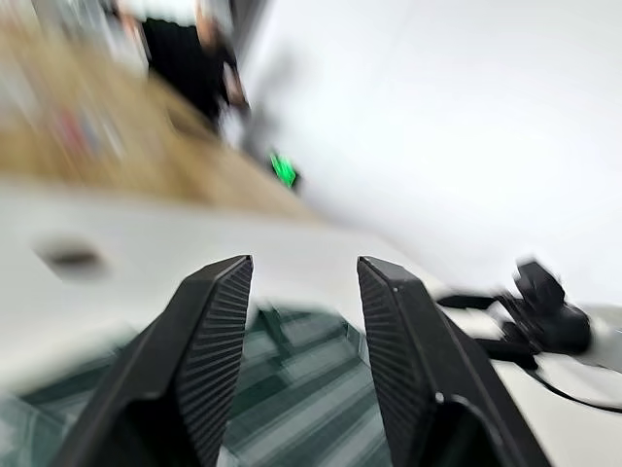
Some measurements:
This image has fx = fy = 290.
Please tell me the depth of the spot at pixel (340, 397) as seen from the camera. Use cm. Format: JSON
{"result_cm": 28.4}
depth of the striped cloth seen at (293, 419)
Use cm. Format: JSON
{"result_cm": 23.9}
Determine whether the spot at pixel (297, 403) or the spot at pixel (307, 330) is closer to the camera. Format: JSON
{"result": "spot at pixel (297, 403)"}
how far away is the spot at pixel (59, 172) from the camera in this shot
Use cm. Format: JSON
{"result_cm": 37.7}
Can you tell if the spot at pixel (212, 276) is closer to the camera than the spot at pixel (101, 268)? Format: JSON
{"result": true}
